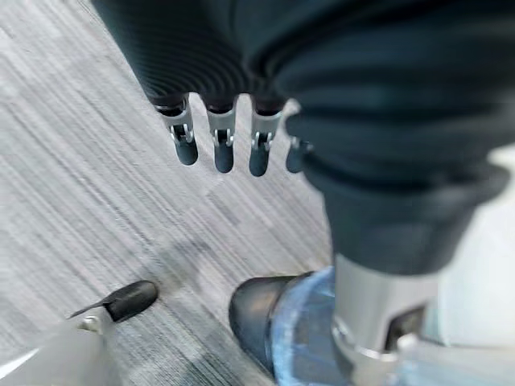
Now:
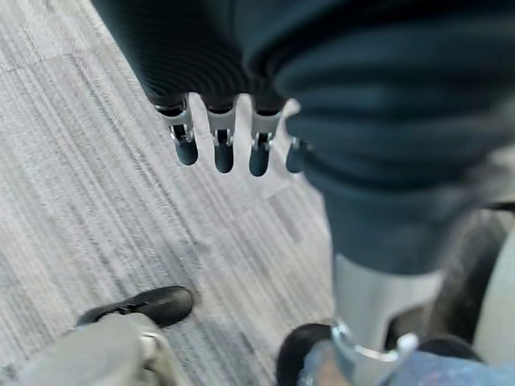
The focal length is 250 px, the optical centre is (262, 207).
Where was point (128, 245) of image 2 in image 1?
[92, 257]
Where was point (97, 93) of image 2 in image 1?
[35, 135]
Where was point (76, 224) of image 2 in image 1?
[44, 249]
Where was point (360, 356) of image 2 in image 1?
on the gripper
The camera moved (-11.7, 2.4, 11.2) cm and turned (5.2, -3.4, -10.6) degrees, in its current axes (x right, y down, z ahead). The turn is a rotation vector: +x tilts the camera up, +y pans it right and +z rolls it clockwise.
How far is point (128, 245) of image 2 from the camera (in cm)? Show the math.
Match in image 1: (92, 257)
Lens distortion: small
Corrected for the turn = (92, 257) rotated by (-5.2, 3.4, 10.6) degrees = (102, 248)
Shift in x = 102 - 128 = -26 px
Pixels from centre = 102 - 262 = -160 px
Depth = (focal length · move right - pixels from centre · move ahead) / shift = (250 · (-11.7) - (-160) · 11.2) / (-26) = (-2925 - (-1792)) / (-26) = -1133 / (-26) = 43.6 cm
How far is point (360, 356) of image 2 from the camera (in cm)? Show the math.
Match in image 1: it moves with the camera, so can't triangulate
Estimated depth ≈ 8.6 cm
